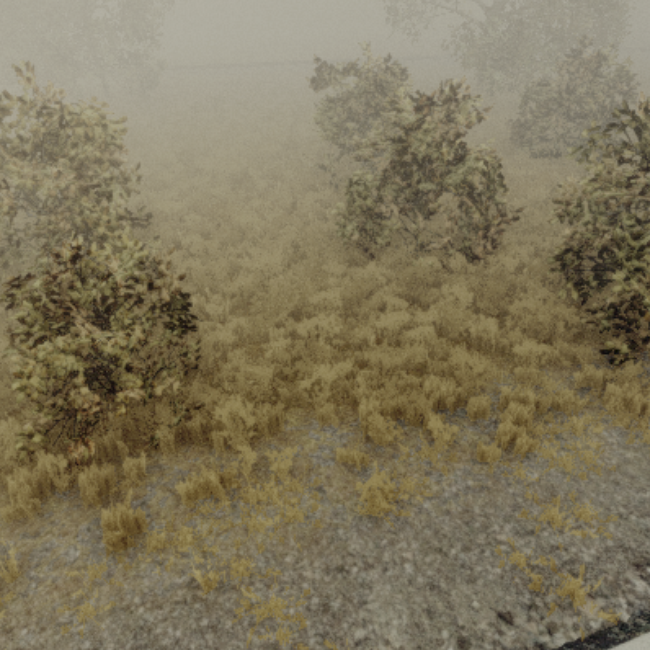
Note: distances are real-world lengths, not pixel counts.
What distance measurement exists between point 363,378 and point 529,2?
24.1 meters

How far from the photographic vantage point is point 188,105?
26612 millimetres

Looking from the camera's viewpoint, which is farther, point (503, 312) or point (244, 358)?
point (503, 312)

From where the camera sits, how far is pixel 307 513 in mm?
5581

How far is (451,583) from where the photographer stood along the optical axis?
493cm

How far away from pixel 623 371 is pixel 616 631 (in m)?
3.70

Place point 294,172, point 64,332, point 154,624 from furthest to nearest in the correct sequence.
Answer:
point 294,172 > point 64,332 > point 154,624

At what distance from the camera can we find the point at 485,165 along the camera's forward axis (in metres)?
9.64

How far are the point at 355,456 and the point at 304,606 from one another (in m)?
1.76

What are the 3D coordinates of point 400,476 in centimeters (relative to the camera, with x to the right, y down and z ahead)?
(86, 174, 605)

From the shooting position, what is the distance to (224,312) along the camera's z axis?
926 centimetres

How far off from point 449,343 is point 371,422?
7.77 feet

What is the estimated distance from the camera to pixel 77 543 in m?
5.23

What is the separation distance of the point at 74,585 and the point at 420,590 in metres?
3.25

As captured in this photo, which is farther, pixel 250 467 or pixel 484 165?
pixel 484 165

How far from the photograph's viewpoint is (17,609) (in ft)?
15.2

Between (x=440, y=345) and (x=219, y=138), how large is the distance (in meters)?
15.9

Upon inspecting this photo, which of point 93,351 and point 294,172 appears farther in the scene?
point 294,172

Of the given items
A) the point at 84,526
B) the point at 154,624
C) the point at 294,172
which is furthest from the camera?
the point at 294,172

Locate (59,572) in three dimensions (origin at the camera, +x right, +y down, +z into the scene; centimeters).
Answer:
(-258, 240, 495)

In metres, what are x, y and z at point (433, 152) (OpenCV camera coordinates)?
(2.03, -3.25, 9.98)

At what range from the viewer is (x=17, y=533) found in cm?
532
